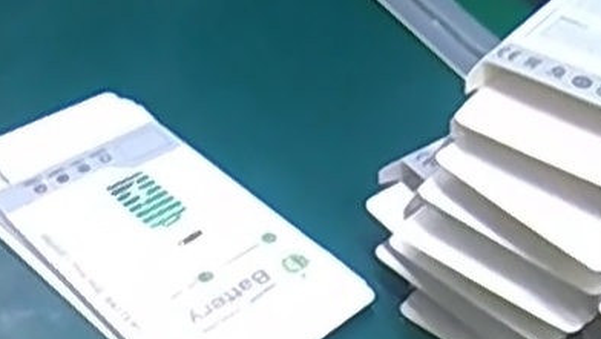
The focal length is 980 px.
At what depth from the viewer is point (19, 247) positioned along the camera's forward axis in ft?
1.374

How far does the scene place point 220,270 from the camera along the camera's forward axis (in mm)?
406

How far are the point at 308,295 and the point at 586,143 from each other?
0.132 m

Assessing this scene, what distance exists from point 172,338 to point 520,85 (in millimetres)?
163

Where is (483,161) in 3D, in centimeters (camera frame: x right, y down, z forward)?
(6.5, -0.3, 34.5)

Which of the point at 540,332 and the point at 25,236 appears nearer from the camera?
the point at 540,332

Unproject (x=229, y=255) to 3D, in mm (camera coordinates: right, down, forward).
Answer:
(-30, 36, 411)

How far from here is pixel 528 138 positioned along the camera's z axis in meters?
0.334

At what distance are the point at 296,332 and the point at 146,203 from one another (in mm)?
97

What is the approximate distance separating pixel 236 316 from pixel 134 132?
123 mm

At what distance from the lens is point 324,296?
397 millimetres

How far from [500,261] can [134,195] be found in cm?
17.3

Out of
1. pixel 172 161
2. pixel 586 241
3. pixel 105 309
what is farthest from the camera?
pixel 172 161

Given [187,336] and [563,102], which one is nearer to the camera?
[563,102]

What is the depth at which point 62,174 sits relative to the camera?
1.468 feet

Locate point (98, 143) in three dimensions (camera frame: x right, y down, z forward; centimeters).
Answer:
(-9.3, -1.2, 46.4)

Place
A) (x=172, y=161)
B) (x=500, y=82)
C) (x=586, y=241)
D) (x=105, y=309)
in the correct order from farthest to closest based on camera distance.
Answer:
(x=172, y=161)
(x=105, y=309)
(x=500, y=82)
(x=586, y=241)

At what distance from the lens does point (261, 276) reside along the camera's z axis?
1.326ft

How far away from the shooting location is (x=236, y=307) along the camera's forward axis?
39.3 centimetres

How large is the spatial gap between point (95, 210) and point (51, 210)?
0.019 metres

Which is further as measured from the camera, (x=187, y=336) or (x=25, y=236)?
(x=25, y=236)

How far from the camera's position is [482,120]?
0.342 m

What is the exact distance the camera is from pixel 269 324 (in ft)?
1.269
